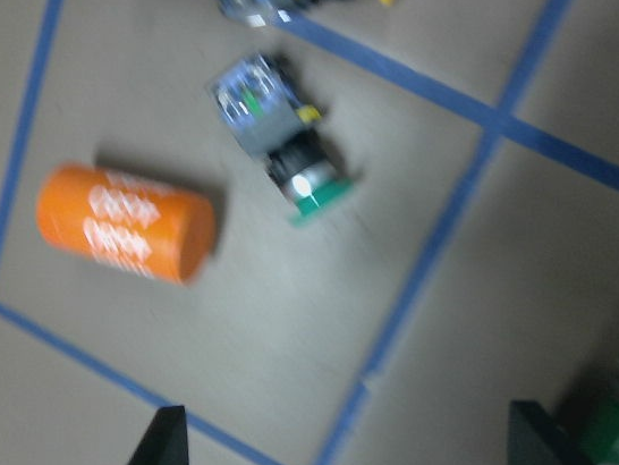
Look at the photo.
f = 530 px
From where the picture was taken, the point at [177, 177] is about 30.2 cm away.
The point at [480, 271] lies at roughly 27.5 cm from the camera.
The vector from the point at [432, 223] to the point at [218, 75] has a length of 13.9 cm.
